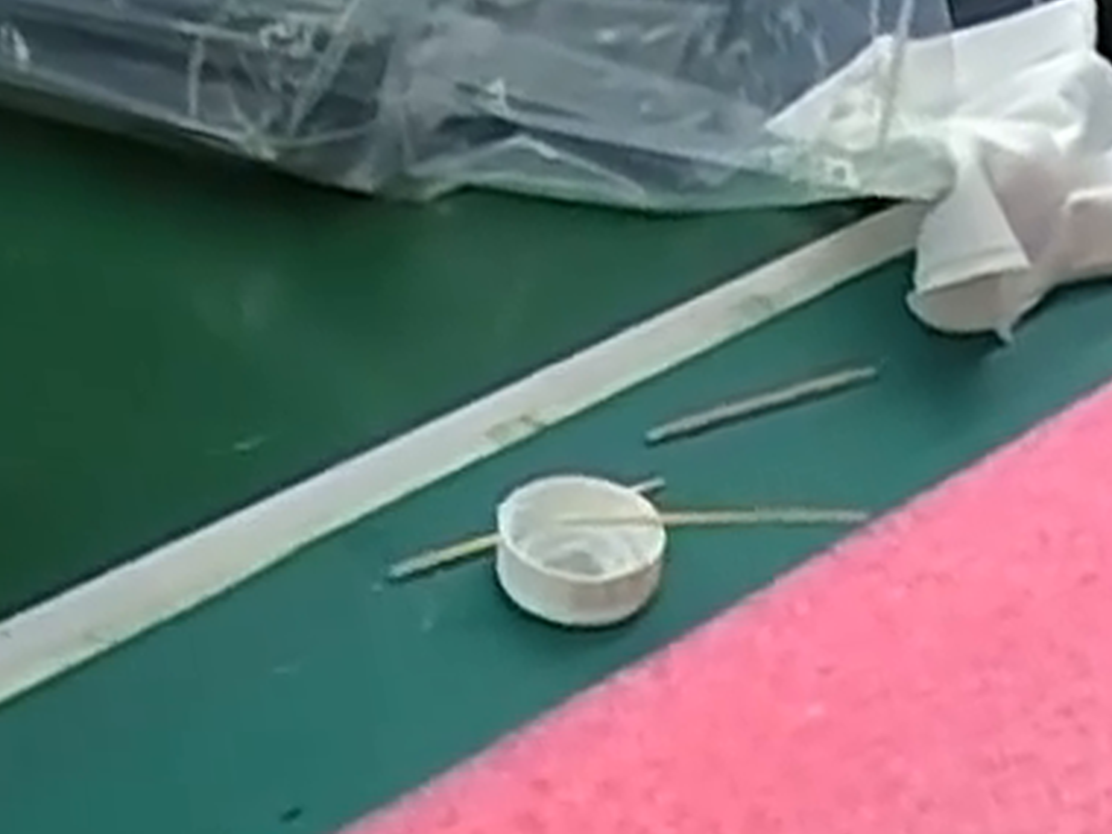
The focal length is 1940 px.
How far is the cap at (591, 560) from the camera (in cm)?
36.3
